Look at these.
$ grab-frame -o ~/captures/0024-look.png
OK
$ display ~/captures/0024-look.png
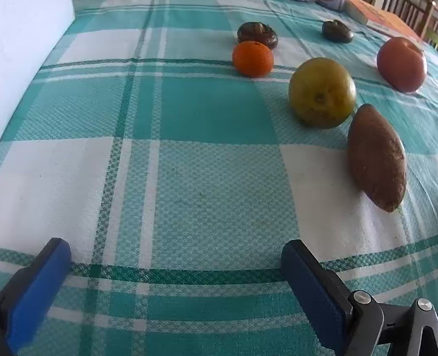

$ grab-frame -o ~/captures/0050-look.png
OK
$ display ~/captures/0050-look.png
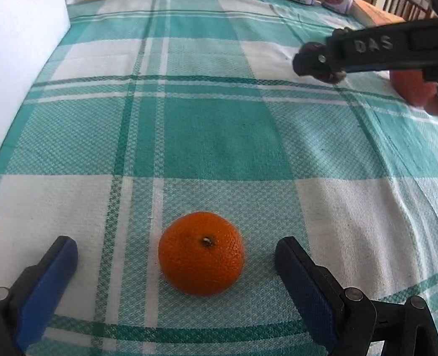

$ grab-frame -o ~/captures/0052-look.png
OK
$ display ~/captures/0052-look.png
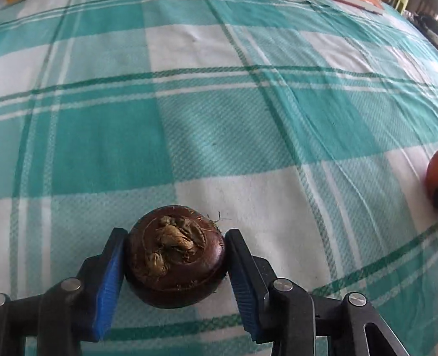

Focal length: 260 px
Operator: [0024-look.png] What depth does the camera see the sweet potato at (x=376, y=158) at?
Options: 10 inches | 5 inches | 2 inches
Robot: 5 inches
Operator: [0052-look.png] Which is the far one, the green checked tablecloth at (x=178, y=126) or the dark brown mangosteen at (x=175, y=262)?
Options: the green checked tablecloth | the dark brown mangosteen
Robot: the green checked tablecloth
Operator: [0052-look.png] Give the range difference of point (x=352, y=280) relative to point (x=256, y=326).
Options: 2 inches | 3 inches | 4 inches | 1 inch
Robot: 3 inches
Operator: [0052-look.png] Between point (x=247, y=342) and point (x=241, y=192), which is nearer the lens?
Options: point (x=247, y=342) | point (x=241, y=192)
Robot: point (x=247, y=342)
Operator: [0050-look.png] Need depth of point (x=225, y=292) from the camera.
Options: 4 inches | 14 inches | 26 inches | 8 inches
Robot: 4 inches
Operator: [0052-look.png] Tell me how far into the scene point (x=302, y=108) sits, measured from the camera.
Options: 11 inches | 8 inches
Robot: 8 inches
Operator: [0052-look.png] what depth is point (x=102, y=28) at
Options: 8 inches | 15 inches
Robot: 8 inches
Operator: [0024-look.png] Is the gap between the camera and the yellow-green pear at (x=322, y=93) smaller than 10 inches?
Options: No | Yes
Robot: Yes
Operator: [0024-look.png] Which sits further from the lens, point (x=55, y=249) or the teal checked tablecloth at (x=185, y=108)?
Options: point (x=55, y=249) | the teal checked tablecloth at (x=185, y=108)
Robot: the teal checked tablecloth at (x=185, y=108)
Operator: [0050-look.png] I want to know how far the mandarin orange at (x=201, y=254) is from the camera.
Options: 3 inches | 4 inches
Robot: 4 inches
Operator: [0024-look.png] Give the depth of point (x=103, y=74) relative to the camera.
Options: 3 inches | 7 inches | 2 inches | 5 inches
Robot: 7 inches
